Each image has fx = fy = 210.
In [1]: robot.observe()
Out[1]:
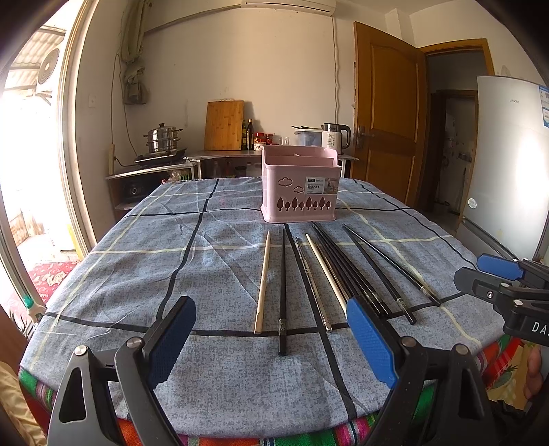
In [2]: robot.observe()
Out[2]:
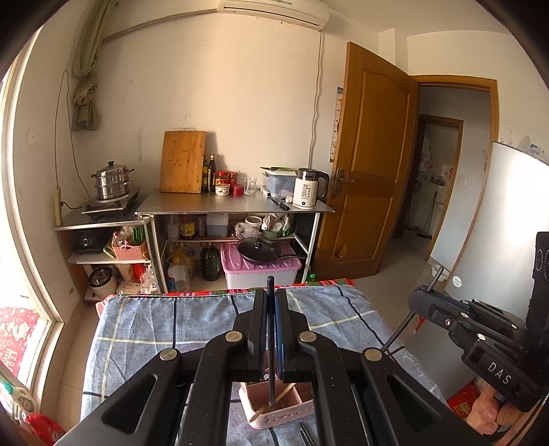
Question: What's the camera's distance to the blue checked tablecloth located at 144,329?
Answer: 410 millimeters

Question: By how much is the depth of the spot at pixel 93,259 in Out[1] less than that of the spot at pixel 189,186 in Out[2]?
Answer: 1090 millimeters

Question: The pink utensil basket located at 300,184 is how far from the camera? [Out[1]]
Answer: 373 millimeters

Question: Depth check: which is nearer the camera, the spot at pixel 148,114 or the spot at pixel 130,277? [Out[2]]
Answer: the spot at pixel 148,114

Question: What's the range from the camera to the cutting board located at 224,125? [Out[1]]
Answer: 1498 millimeters

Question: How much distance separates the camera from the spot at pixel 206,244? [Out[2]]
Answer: 1569 millimeters

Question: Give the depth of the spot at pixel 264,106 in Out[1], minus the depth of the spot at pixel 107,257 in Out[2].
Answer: 472 millimeters

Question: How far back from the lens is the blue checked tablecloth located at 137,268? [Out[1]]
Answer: 257 millimeters

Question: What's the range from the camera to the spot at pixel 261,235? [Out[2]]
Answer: 1568 millimeters

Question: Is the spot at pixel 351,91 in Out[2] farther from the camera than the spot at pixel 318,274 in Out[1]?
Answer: yes

